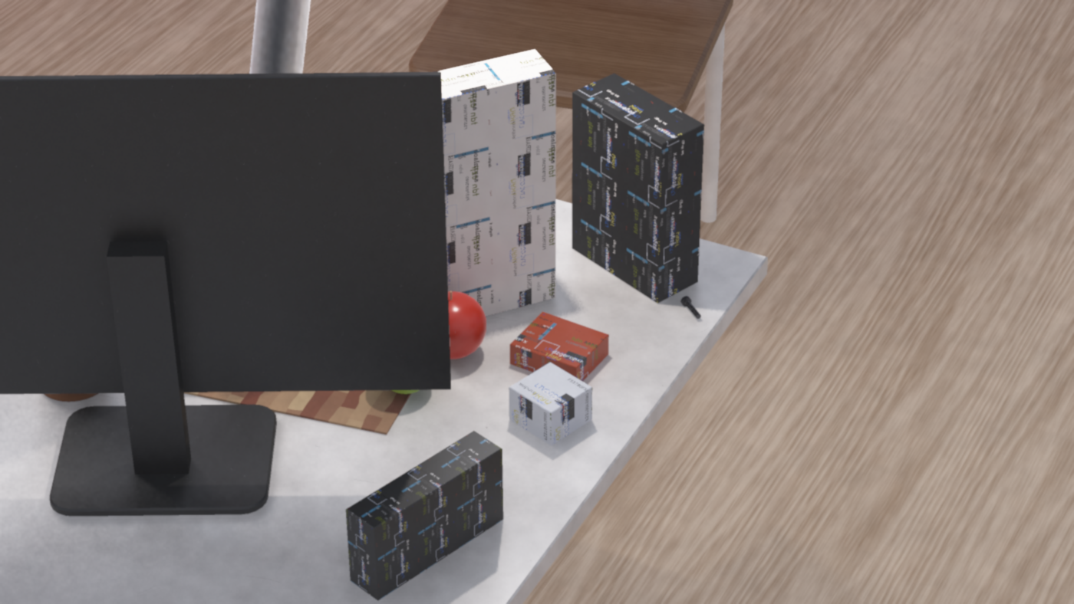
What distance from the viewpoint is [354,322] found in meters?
2.438

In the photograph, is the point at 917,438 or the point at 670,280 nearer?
the point at 670,280

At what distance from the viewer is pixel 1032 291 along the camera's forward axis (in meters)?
4.104

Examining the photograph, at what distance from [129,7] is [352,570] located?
8.950 ft

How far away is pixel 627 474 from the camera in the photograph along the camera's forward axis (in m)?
3.726

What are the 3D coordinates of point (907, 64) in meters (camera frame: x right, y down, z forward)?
(0.707, -0.454, 4.709)

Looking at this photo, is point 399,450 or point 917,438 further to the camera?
point 917,438

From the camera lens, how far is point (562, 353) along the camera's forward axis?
8.684 feet

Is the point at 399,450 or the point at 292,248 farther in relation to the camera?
the point at 399,450

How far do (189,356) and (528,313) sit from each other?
0.449 m

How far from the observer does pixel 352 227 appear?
7.782 ft

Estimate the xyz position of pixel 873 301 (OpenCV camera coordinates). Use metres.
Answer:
(0.556, -0.001, 4.083)

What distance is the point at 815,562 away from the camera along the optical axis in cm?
356.3

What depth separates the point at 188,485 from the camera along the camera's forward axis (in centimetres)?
250.1

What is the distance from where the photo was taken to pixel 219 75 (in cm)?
227.6

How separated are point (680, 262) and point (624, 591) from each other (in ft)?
2.894

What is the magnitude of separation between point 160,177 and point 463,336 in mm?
440
